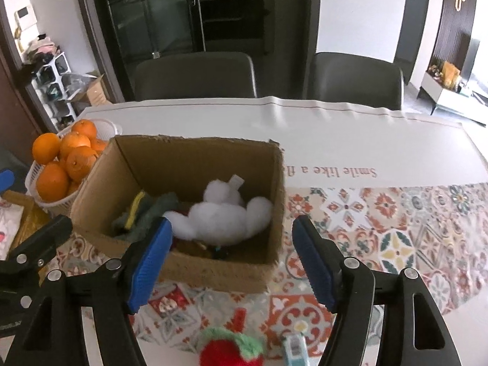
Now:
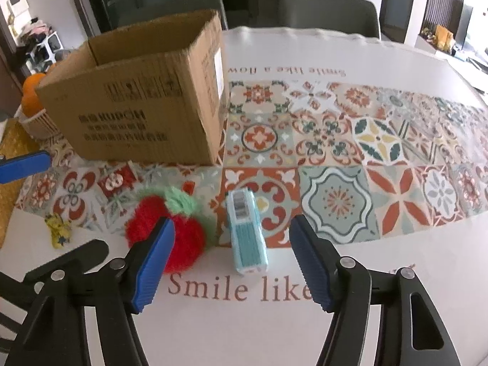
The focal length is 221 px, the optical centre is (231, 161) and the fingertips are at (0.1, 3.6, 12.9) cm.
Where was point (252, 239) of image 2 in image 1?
out of view
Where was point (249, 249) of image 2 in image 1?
out of view
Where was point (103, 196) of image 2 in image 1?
[155, 313]
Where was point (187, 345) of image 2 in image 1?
out of view
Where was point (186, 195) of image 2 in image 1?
[251, 339]
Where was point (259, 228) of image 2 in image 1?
[307, 360]
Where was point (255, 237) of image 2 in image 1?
out of view
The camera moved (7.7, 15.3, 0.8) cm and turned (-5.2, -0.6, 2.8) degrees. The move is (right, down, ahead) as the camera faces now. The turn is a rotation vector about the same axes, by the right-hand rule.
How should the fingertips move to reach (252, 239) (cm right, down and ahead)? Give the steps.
In image 1: out of view, so can't triangulate
Estimated depth ≈ 16.6 cm
Right of the camera ≈ 1.7 cm
Down from the camera ≈ 6.1 cm
From the fingertips = (right, down, depth) − fingertips = (1.7, 6.1, 16.6) − (0.1, 3.6, 12.9) = (1.6, 2.5, 3.7) cm
Would closing now pinch that exact spot? no
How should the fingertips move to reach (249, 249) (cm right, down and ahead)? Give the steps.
In image 1: out of view, so can't triangulate
Estimated depth ≈ 16.2 cm
Right of the camera ≈ 1.4 cm
Down from the camera ≈ 6.8 cm
From the fingertips = (right, down, depth) − fingertips = (1.4, 6.8, 16.2) − (0.1, 3.6, 12.9) = (1.3, 3.2, 3.3) cm
Would closing now pinch that exact spot? no
